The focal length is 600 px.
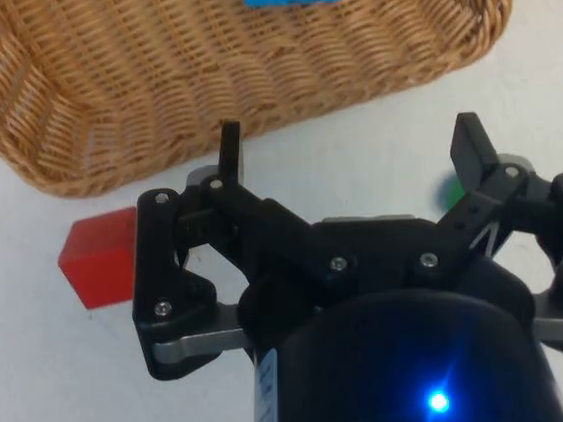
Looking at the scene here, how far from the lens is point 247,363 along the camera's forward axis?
0.550m

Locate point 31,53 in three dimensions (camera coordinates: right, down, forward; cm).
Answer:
(-15.1, -9.5, 36.6)

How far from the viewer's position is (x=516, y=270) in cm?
50.1

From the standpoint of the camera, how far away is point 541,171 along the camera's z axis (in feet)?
1.463

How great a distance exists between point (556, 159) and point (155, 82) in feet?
0.941

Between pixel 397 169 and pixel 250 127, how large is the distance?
138mm

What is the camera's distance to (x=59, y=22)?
0.356m

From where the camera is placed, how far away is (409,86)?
1.108ft

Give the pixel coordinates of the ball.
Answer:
(452,194)

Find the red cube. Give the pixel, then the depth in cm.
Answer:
(100,255), 41.1 cm

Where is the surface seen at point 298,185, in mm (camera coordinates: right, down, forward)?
(12, -19, 443)

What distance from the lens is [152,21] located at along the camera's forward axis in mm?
357

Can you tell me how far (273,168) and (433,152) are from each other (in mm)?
114

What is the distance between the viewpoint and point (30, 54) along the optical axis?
1.200ft

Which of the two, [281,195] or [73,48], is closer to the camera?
[73,48]

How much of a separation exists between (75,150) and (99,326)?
19.5 cm

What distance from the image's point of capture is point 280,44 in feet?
1.202

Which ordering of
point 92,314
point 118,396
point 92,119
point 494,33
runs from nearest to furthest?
1. point 494,33
2. point 92,119
3. point 92,314
4. point 118,396

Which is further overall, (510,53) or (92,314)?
(92,314)
